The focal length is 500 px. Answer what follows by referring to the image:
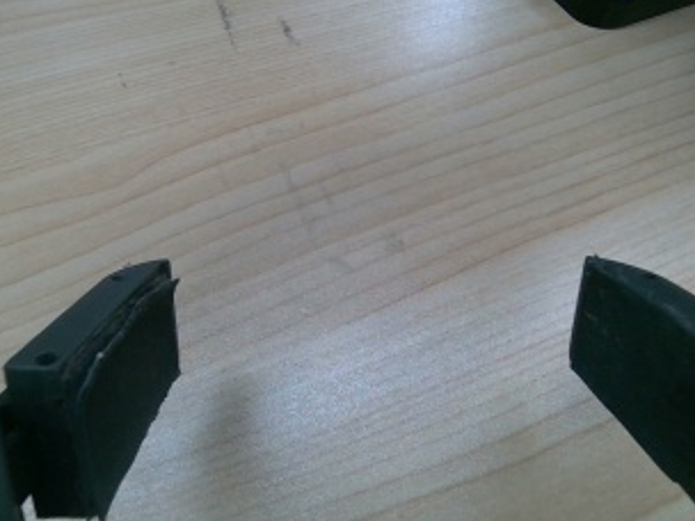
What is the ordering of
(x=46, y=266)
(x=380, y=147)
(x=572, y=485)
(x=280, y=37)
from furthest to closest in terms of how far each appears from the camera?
1. (x=280, y=37)
2. (x=380, y=147)
3. (x=46, y=266)
4. (x=572, y=485)

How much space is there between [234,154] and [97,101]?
2.26 inches

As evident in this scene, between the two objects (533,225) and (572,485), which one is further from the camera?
(533,225)

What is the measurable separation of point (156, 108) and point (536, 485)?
0.161 meters

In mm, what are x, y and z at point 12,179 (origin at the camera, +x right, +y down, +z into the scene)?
(-109, -26, 154)

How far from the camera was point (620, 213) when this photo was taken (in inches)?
5.95

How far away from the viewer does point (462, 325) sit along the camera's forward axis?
5.25 inches

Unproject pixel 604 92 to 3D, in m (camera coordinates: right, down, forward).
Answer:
(0.089, -0.058, 0.175)

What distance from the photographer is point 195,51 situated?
18.4 cm

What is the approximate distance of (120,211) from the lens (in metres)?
0.149

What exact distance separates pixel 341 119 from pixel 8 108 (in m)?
0.119

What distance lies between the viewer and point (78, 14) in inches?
7.64

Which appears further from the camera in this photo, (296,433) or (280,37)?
(280,37)

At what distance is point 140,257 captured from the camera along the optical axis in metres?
0.142

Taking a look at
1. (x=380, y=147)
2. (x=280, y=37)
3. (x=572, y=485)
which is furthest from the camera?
(x=280, y=37)

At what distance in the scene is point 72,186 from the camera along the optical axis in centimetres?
15.3

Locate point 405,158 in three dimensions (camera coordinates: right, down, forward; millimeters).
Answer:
(18, -33, 160)

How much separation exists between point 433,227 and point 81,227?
0.347 ft

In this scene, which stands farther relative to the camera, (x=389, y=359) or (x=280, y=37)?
(x=280, y=37)

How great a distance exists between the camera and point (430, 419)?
0.399 ft

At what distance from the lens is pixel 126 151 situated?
0.160m

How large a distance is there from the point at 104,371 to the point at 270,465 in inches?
2.40

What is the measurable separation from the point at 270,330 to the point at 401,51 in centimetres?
11.7
